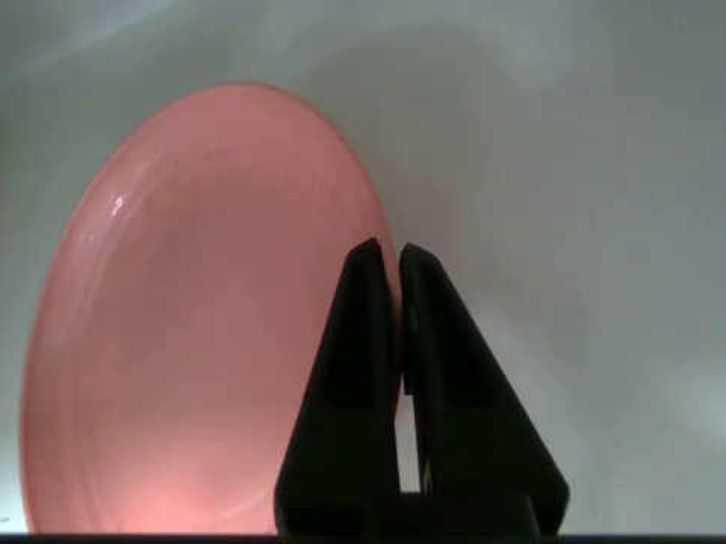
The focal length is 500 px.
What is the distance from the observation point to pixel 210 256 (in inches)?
6.38

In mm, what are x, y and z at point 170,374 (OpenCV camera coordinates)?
(-64, 34, 163)

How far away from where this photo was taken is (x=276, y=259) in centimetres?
15.0

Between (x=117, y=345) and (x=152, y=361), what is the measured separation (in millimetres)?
17

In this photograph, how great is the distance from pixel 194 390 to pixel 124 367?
31 mm

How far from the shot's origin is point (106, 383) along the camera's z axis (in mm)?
173

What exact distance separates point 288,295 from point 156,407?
62mm

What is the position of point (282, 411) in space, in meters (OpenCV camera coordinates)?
(-0.024, 0.042, 0.147)

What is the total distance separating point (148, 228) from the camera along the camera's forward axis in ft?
0.569

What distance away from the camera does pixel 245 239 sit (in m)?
0.155

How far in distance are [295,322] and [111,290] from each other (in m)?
0.079

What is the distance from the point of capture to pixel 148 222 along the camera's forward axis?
173 mm

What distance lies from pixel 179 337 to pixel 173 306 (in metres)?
0.011

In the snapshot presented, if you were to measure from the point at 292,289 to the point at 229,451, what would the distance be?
0.054 meters

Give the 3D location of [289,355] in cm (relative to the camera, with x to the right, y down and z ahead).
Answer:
(-2.2, 2.5, 14.7)

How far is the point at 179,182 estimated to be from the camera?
0.167 m

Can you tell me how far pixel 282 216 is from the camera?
0.148 metres

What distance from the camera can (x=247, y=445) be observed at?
0.149m
